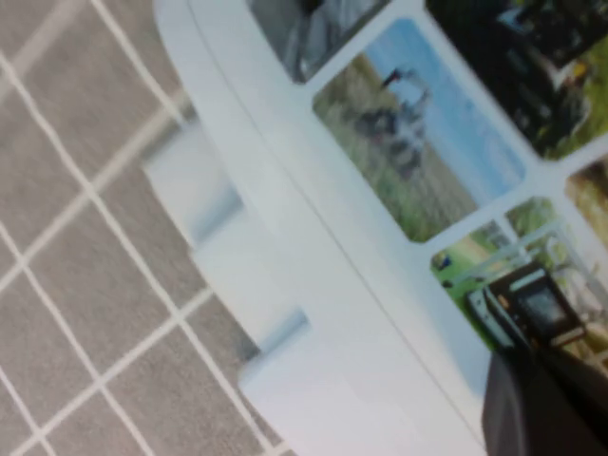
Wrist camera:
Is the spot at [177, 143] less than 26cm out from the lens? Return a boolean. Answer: true
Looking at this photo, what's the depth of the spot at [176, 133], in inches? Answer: about 6.4in
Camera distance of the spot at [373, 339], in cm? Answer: about 11.7cm
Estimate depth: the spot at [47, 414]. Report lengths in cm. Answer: about 20.6cm
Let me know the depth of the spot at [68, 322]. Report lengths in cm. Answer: about 19.5cm
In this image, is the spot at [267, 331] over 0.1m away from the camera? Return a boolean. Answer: true
